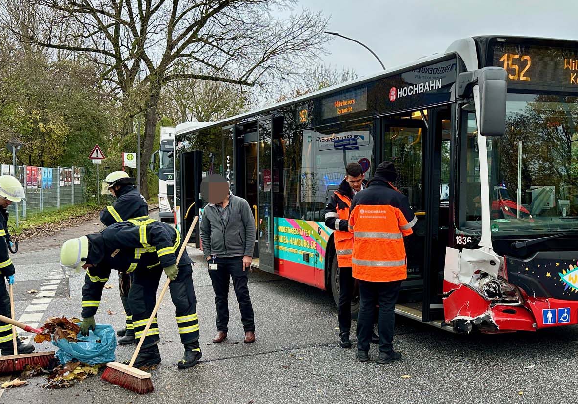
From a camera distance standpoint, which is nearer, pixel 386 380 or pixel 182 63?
pixel 386 380

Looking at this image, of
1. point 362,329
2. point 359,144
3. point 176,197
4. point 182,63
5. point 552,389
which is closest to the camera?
point 552,389

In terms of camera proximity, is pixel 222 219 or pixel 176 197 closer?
pixel 222 219

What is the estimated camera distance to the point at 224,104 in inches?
1494

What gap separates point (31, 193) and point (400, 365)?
2211 cm

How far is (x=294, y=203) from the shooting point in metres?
9.52

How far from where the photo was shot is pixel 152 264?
6.26 metres

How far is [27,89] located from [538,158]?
26127 millimetres

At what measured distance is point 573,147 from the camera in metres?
5.97

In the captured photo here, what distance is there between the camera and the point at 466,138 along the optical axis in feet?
19.5

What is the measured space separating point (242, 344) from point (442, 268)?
2208 mm

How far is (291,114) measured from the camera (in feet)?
31.7

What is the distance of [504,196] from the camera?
5811mm

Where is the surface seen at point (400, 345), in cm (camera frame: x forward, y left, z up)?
(685, -112, -145)

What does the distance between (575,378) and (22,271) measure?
34.8ft

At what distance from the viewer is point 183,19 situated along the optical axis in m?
30.0

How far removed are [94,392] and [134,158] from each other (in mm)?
26261

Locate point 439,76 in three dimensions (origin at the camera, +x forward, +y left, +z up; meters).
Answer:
(6.38, -1.42, 1.18)

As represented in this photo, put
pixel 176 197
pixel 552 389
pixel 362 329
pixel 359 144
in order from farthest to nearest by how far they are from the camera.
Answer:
pixel 176 197 > pixel 359 144 > pixel 362 329 > pixel 552 389

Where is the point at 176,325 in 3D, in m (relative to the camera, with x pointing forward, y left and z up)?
(8.22, 1.31, -1.45)

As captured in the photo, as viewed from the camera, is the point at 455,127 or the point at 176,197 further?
the point at 176,197

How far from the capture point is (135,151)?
35722 millimetres

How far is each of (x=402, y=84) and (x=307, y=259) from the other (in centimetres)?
298
